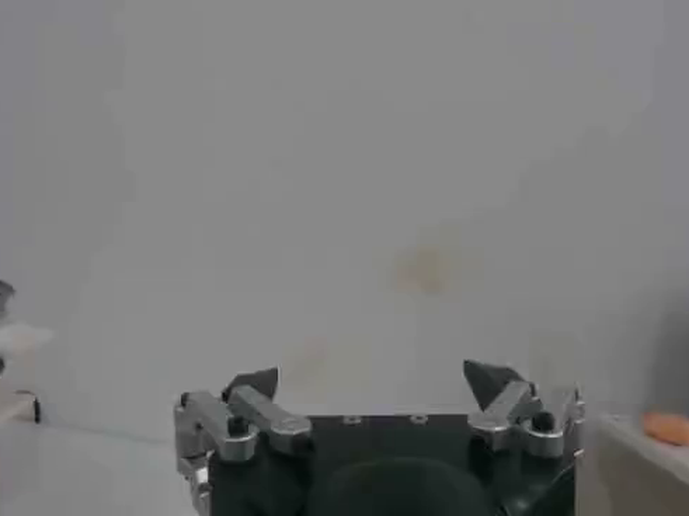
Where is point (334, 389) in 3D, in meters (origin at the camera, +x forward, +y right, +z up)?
(0.660, -0.014, -0.189)

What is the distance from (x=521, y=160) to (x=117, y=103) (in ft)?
1.916

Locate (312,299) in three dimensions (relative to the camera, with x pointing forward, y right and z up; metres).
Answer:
(0.656, -0.046, -0.059)

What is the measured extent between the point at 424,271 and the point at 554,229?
20.1cm

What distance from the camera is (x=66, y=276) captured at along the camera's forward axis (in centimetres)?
66.9

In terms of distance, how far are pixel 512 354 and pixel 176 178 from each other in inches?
21.54

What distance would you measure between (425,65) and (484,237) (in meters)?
0.260

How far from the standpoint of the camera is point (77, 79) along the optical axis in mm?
658

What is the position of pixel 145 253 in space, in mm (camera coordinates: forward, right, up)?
(658, -285, 7)

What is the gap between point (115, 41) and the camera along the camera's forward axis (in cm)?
66.1

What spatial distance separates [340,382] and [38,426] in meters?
0.426

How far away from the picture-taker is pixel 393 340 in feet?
2.163

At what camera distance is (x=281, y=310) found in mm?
656

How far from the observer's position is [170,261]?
65.6 centimetres

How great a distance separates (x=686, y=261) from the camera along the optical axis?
663 millimetres

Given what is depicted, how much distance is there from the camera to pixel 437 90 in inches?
25.68

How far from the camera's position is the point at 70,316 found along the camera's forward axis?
0.658 metres

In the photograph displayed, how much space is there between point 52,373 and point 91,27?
502 millimetres
